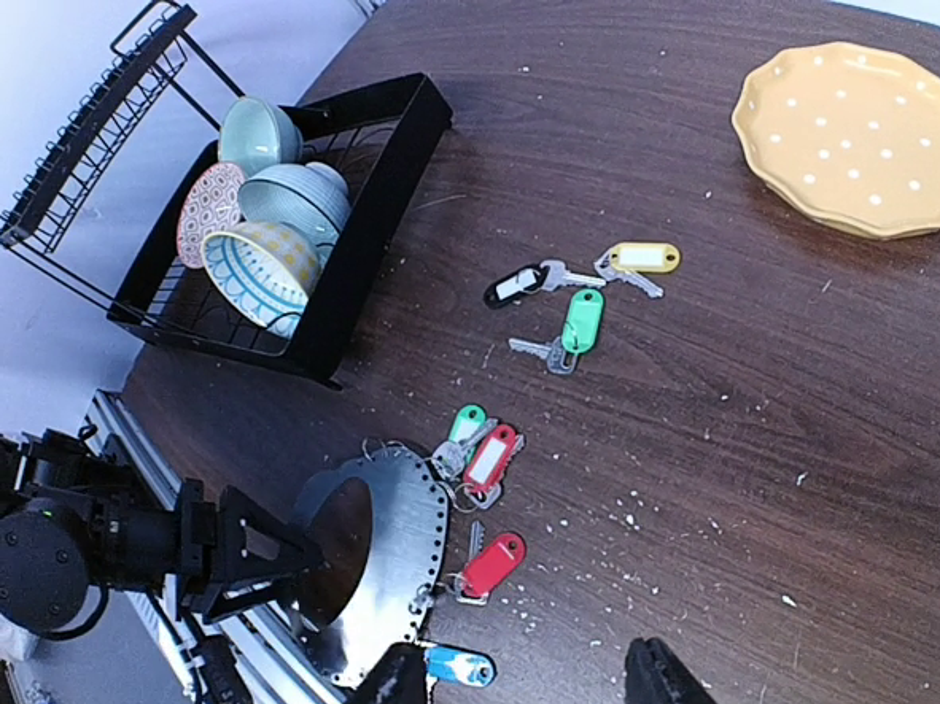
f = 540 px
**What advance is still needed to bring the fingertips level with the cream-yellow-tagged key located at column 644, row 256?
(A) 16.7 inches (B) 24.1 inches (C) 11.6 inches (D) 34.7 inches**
C

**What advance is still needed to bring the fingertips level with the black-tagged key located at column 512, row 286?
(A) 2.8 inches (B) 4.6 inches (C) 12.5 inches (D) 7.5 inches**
C

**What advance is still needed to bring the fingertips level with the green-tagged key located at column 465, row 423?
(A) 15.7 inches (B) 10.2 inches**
B

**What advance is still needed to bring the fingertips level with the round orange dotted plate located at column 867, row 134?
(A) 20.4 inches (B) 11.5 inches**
B

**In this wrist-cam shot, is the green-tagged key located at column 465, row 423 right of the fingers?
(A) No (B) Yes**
A

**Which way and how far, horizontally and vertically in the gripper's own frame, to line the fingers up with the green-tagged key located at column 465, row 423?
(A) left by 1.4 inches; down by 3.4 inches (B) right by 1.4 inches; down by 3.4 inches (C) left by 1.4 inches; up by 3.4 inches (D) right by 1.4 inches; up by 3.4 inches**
A

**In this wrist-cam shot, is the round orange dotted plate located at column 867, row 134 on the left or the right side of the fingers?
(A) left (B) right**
B

